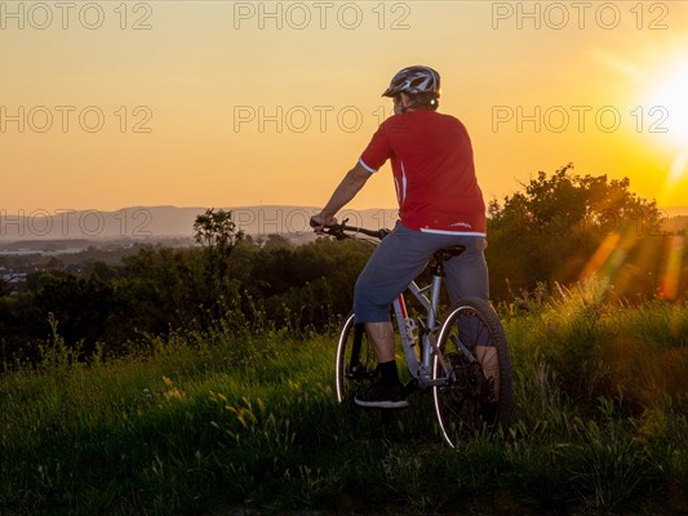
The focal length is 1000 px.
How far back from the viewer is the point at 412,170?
21.4ft

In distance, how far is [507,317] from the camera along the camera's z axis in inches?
448

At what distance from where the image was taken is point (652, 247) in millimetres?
36541

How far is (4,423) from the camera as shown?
28.0ft

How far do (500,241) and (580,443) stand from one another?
47.5 metres

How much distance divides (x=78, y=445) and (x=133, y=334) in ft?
186

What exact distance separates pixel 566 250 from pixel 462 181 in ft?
127

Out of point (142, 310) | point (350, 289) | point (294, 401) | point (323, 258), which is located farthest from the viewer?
point (323, 258)

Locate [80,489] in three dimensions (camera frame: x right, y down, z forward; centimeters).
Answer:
(-167, 147, 635)

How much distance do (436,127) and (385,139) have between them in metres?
0.35

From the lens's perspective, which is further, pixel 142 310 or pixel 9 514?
pixel 142 310

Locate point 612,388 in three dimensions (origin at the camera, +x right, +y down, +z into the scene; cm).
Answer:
(204, 99, 756)

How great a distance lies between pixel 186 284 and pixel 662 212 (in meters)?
33.4

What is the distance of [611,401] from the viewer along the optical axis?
6.78 m

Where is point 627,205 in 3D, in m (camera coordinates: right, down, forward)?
(19.27, -3.55, 67.57)

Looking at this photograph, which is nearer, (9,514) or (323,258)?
(9,514)

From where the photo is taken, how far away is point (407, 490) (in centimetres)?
551

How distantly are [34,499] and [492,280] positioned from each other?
3914 centimetres

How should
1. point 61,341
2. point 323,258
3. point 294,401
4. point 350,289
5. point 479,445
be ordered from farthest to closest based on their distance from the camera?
point 323,258
point 350,289
point 61,341
point 294,401
point 479,445

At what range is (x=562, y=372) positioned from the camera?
7.68 meters

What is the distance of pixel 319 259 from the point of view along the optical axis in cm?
7573

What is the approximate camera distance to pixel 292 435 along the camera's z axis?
259 inches
